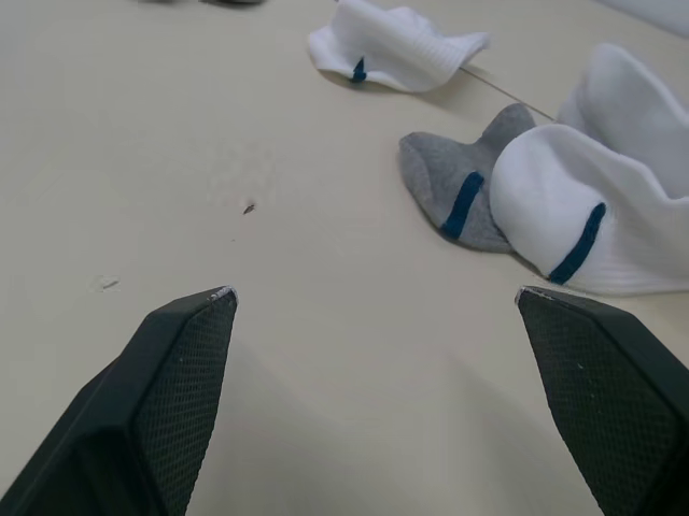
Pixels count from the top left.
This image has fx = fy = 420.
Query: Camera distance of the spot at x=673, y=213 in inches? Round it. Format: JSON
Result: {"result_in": 6}
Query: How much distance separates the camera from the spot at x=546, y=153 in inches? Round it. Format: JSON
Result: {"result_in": 7}
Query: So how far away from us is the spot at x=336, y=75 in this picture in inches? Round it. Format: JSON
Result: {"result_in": 11}
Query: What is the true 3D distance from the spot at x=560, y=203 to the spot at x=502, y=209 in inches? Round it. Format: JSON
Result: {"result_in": 1}
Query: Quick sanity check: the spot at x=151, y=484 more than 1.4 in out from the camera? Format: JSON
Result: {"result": true}
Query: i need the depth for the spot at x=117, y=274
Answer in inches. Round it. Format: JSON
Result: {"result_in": 5}
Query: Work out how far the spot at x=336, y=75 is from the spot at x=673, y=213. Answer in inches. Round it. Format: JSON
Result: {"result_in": 8}
